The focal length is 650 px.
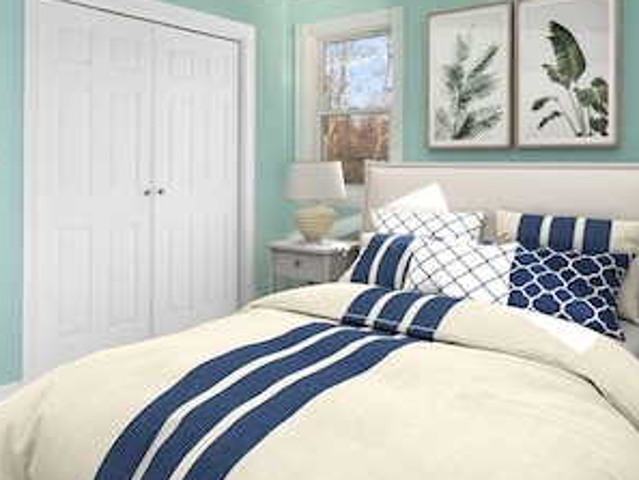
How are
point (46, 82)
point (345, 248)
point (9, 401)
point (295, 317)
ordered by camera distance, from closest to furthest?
point (9, 401)
point (295, 317)
point (46, 82)
point (345, 248)

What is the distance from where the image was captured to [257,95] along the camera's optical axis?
179 inches

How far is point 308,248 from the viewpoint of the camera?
13.4ft

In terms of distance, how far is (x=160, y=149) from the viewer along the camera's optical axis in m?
3.95

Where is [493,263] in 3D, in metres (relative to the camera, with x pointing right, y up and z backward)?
(0.73, -0.09, -2.85)

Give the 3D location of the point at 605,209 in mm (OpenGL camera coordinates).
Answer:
(1382, 160, -3268)

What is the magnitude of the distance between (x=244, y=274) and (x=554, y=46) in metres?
2.46

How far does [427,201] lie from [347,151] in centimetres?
104

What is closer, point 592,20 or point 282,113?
point 592,20

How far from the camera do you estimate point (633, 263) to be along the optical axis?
120 inches

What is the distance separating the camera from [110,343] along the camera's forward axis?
149 inches

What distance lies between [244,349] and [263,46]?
2993mm

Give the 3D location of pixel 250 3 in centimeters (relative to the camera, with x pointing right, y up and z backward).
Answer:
(-49, 168, -445)

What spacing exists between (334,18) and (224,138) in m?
1.16

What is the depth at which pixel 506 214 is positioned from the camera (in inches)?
134

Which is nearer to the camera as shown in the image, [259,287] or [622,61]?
[622,61]

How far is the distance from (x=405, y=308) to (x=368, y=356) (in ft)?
1.34

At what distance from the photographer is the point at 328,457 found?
60.7 inches

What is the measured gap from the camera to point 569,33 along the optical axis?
3556 millimetres

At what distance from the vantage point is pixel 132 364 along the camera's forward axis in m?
2.09

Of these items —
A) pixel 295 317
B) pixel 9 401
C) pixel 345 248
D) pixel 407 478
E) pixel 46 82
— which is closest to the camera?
pixel 407 478

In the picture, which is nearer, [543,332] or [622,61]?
[543,332]

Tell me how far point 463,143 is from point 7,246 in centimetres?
262
